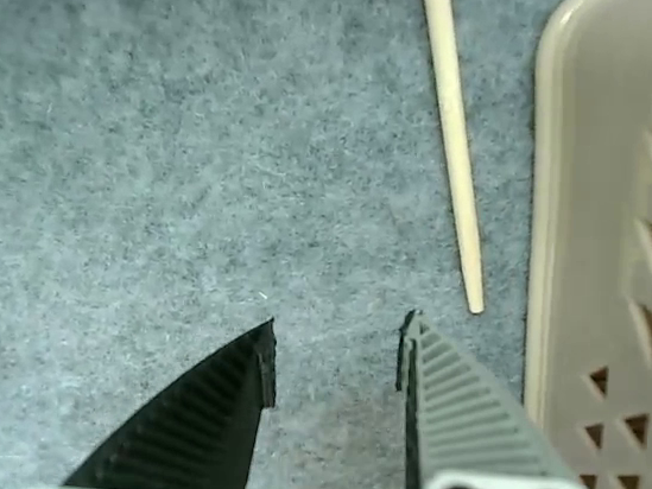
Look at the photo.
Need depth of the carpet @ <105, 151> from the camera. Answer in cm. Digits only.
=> 13.7
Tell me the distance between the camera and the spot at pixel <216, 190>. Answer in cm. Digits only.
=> 14.1
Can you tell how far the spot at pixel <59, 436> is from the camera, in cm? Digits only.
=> 17.0
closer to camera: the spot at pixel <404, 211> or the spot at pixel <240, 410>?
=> spot at pixel <240, 410>
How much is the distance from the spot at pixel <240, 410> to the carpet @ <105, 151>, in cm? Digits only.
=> 7.7
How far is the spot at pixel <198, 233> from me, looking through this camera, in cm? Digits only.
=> 14.5
